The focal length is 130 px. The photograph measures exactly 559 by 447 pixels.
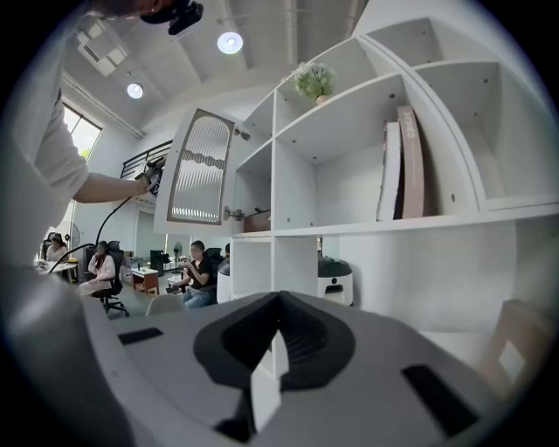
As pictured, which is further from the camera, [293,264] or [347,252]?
[347,252]

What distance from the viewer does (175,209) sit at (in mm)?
403

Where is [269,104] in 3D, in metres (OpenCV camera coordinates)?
(-0.053, -0.587, 0.497)

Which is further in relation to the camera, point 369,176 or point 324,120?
point 369,176

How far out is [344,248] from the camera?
1482 mm

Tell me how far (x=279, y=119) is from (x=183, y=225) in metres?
0.525

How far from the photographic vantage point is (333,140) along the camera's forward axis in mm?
380

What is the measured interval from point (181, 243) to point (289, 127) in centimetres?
655.2

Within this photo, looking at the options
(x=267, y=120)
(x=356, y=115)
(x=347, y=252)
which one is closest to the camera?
(x=356, y=115)

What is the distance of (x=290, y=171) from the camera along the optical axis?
0.414 m

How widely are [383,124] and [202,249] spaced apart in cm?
206.7

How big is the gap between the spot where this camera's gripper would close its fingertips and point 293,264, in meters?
0.288

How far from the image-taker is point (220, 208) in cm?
52.1

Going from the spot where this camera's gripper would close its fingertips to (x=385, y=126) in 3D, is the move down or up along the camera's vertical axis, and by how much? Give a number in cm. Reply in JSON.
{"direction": "up", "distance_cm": 28.7}

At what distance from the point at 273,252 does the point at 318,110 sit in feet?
1.298

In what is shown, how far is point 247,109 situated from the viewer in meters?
2.438

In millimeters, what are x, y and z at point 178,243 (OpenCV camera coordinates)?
(-4482, 741, 4925)

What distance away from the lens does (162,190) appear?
0.371 meters

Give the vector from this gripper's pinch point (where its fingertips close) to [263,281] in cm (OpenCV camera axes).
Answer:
(-7.7, 21.8, 50.8)

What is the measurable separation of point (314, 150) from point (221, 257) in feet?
5.848

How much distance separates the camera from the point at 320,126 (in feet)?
1.059

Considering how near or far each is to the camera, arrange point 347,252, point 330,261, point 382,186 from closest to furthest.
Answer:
point 382,186
point 330,261
point 347,252

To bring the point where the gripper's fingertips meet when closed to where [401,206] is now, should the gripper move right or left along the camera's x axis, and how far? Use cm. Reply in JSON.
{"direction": "right", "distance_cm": 24.2}

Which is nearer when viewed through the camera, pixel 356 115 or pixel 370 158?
pixel 356 115

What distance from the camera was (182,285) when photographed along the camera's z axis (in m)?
1.477

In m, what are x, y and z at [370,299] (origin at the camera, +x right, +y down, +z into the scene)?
(0.760, 0.620, 0.895)

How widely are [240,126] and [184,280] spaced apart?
197.0 centimetres
